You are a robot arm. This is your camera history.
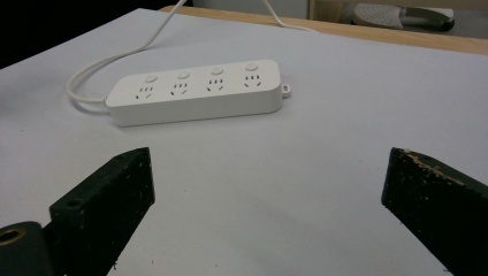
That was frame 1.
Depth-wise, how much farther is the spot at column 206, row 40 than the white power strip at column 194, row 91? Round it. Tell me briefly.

Around 17cm deeper.

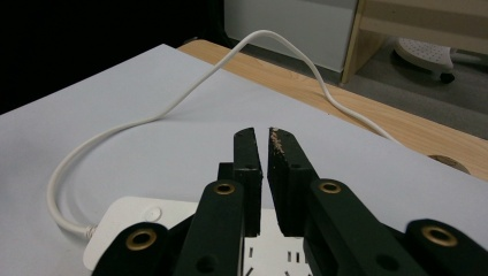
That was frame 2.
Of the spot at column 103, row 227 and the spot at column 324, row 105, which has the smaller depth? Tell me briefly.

Closer: the spot at column 103, row 227

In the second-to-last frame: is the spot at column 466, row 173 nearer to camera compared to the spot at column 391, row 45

Yes

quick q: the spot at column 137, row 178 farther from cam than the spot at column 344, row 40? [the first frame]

No

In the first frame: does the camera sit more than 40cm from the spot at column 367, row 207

No

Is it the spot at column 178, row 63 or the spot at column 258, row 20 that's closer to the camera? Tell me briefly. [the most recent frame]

The spot at column 178, row 63, it seems.

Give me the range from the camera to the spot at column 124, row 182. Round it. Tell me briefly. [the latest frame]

Close to 29cm.

